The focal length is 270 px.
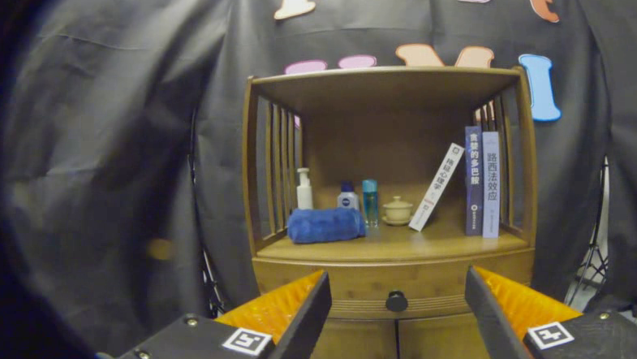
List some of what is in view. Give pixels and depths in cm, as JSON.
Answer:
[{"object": "counter", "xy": [441, 244], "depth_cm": 47.5}, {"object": "cabinet", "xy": [393, 357], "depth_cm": 42.4}, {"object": "shelf roof", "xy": [385, 82], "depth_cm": 51.4}]

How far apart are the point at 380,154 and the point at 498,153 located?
0.388 m

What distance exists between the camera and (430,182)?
75.2 cm

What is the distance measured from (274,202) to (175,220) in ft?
1.693

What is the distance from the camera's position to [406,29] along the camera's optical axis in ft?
2.586

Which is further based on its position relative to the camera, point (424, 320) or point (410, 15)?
point (410, 15)

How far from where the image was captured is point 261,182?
87.4 centimetres

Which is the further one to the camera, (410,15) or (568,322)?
(410,15)

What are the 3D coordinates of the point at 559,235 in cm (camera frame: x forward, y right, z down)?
(68.9, 89.8, 27.3)

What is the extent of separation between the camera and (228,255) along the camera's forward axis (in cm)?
93.6

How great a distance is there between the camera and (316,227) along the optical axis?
0.571 meters

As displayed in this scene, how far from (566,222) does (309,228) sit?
0.961 metres

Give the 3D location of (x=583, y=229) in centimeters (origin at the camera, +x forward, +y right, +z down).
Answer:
(66.9, 106.3, 26.5)

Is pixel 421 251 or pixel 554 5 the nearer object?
pixel 421 251

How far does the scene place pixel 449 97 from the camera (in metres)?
0.589

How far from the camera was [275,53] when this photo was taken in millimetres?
923

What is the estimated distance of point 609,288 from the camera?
0.521 metres

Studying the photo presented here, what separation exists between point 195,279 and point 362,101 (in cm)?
91.3
